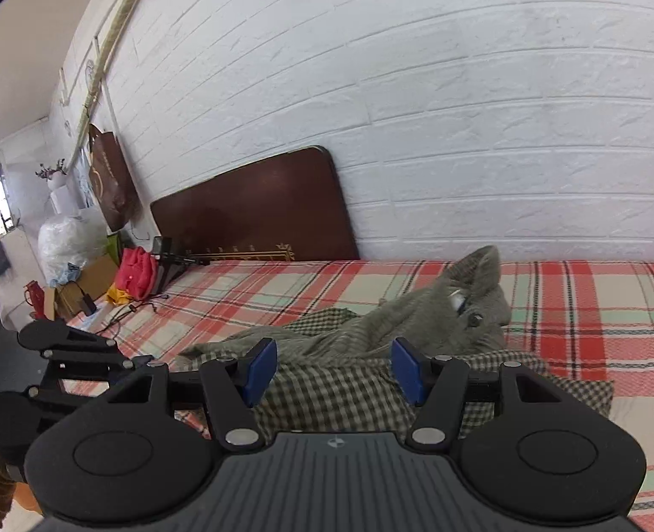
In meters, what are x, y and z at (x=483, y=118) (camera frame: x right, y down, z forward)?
(0.228, -0.221, 0.389)

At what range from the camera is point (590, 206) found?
33.3 cm

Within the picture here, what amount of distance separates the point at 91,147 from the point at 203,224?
781mm

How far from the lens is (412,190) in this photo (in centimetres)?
51.7

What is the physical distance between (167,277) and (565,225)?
1008 millimetres

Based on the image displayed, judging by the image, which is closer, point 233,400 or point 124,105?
point 233,400

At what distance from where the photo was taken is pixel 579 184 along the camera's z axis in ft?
1.086

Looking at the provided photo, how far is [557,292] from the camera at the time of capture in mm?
331

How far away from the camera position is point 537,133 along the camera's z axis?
1.129 feet

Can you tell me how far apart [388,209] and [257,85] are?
1.220 ft

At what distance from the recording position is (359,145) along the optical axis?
0.526 metres

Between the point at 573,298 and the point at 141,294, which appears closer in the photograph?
the point at 573,298

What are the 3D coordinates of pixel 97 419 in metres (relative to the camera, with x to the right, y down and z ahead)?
(-0.053, 0.034, 0.052)

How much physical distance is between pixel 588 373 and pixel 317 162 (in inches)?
21.26

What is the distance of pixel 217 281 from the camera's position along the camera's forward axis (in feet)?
2.528

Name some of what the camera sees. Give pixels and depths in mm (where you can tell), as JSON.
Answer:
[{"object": "bed", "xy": [582, 299], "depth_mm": 301}, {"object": "headboard", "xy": [260, 210], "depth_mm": 718}, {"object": "garment", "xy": [370, 346]}, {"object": "button", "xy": [474, 319]}]

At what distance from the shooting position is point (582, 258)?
1.234 feet

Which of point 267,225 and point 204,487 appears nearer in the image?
point 204,487
